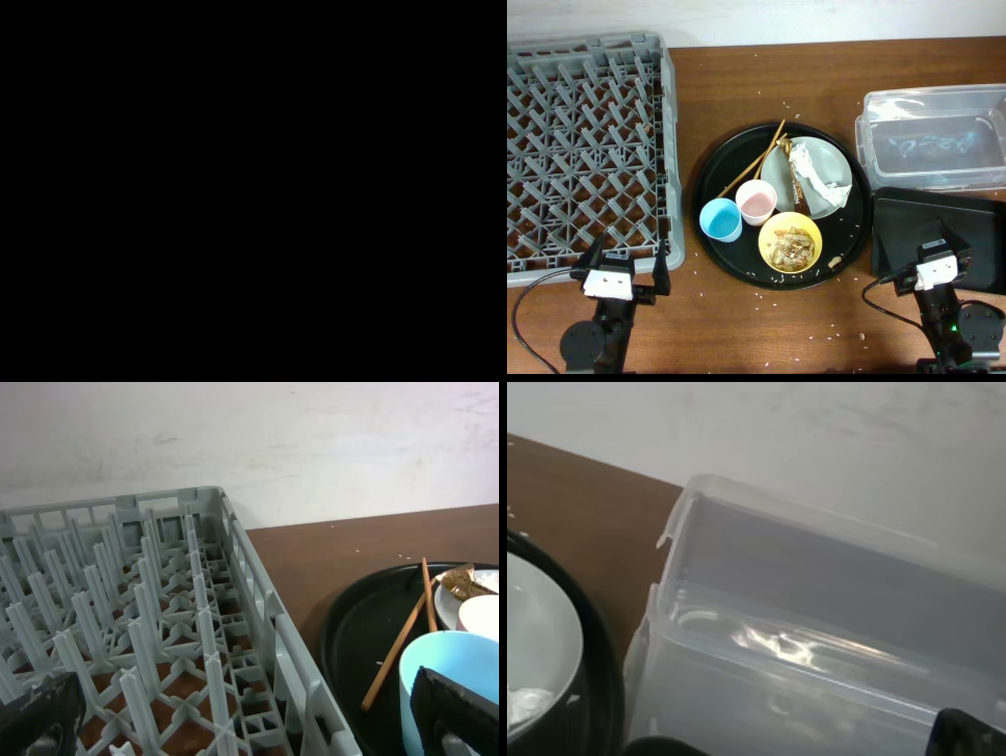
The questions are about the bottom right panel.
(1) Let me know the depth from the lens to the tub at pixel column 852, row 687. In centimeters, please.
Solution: 25.1 cm
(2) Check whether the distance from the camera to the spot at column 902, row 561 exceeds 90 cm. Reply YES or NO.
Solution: NO
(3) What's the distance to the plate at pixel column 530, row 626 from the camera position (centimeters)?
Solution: 34.2 cm
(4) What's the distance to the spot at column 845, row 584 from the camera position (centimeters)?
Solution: 43.2 cm
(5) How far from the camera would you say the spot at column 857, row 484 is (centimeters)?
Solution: 61.1 cm
